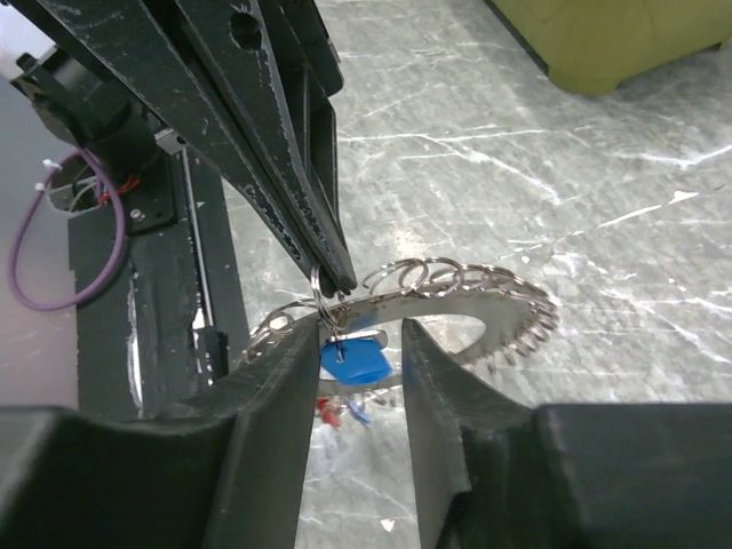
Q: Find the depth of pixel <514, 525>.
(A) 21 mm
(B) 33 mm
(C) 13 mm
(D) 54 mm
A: B
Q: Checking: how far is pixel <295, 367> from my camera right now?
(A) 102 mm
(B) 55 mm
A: A
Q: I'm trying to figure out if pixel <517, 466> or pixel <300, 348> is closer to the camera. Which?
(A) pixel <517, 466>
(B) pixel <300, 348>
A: A
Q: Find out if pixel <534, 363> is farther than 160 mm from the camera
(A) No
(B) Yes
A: B
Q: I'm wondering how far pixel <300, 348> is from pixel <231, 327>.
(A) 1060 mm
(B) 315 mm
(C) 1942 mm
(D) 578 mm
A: B
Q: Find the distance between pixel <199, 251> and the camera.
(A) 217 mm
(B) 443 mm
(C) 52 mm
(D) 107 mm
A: B
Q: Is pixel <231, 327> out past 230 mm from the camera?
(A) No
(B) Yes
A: B
